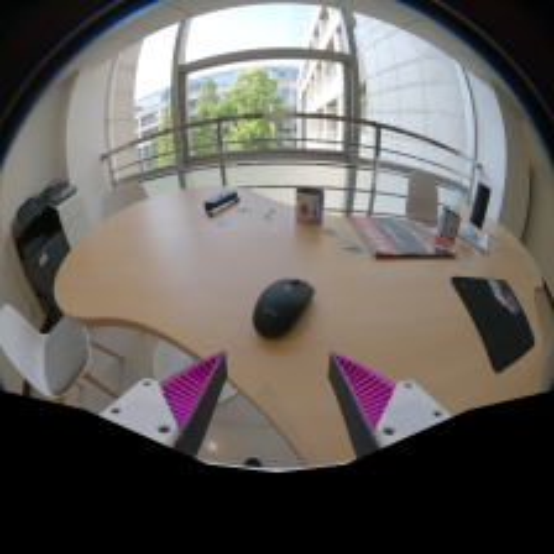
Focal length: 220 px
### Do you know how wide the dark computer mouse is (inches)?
2.3 inches.

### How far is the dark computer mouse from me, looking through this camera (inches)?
10.7 inches.

